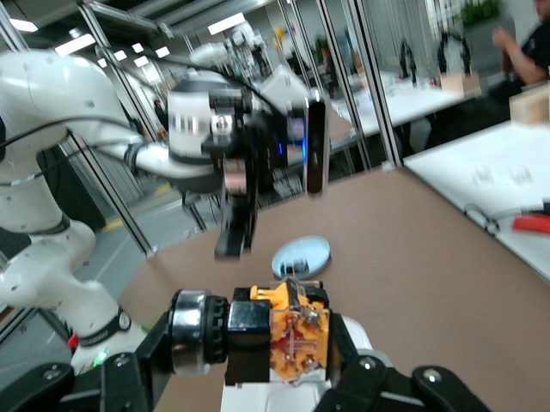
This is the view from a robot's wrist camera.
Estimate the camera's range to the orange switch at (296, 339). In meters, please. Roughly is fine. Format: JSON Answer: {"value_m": 0.13}
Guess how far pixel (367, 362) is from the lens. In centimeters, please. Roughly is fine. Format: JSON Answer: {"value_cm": 11}
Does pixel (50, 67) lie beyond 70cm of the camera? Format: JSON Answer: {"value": false}
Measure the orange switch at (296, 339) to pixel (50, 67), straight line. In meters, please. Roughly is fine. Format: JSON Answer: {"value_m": 0.56}
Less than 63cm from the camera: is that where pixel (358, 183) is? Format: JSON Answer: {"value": false}
